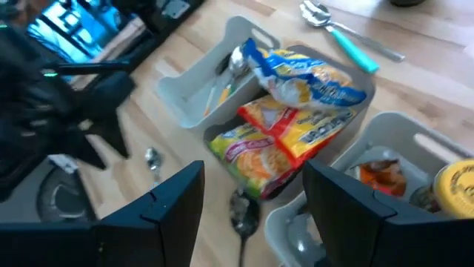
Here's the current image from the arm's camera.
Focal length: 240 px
Q: If you read the photo like a line of English text, does the yellow lid come after or before the middle?
a: after
b: before
A: a
Q: Is it true that the yellow lid is anywhere but the left half of the image?
a: no
b: yes
A: b
